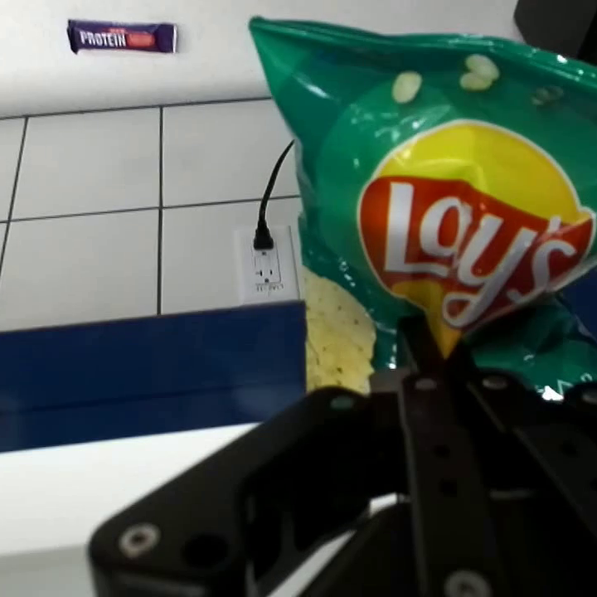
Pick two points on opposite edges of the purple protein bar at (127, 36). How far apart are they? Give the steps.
Actual size ≈ 14.4 cm
Opposite edges: (68, 36), (176, 36)
Size in pixels = 176 − 68 = 108 px
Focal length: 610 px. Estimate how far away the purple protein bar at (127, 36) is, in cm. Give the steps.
Distance from the camera = focal length × actual size / size in pixels = 610 × 14.4 / 108 = 81.3 cm
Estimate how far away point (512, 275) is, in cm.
14.4
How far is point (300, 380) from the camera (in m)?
0.333
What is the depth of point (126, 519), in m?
0.088
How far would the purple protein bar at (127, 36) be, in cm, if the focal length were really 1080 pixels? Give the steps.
Distance from the camera = focal length × actual size / size in pixels = 1080 × 14.4 / 108 = 144.0 cm
